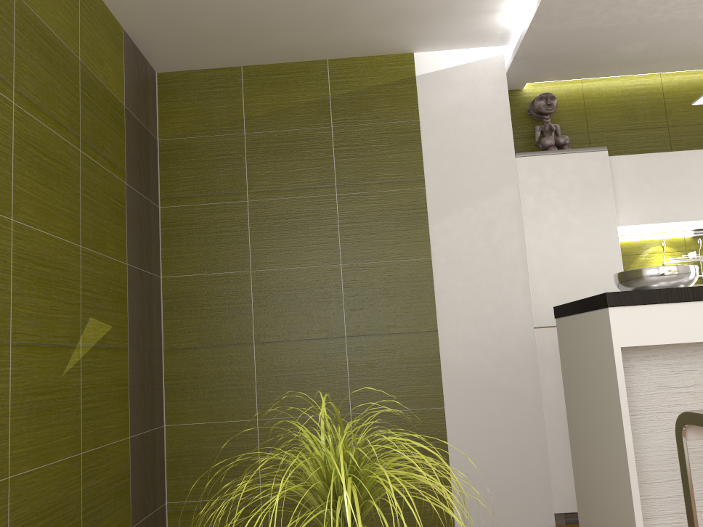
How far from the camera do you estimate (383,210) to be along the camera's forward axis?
12.3 ft

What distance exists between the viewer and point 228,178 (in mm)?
3790

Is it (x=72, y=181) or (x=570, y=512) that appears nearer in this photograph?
(x=72, y=181)

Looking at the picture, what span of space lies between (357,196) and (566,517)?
2123 millimetres

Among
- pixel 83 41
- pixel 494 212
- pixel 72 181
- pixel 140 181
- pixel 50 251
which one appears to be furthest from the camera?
pixel 494 212

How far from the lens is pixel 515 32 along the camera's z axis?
146 inches

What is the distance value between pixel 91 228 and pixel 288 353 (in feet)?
4.33

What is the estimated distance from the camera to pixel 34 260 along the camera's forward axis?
228 centimetres

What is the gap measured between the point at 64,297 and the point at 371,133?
6.61 feet

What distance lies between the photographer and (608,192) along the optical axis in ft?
12.2

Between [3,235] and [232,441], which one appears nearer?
[3,235]

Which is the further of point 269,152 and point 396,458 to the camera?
point 269,152

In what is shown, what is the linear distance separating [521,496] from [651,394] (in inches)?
51.7

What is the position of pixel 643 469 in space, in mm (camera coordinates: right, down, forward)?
(1086, 765, 2406)

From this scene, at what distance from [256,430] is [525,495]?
1504mm

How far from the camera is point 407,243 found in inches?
146

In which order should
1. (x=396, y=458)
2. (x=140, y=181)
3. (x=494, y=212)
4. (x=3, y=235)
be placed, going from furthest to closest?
(x=494, y=212) > (x=140, y=181) > (x=3, y=235) > (x=396, y=458)

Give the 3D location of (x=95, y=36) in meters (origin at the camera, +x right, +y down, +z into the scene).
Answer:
(-1.19, -1.06, 2.99)

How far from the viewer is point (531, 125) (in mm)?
4275

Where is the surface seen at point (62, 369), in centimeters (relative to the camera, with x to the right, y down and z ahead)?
(-110, 40, 243)

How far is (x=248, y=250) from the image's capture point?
12.2ft

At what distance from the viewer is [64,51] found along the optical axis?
2.64 m

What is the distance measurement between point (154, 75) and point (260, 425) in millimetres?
2157
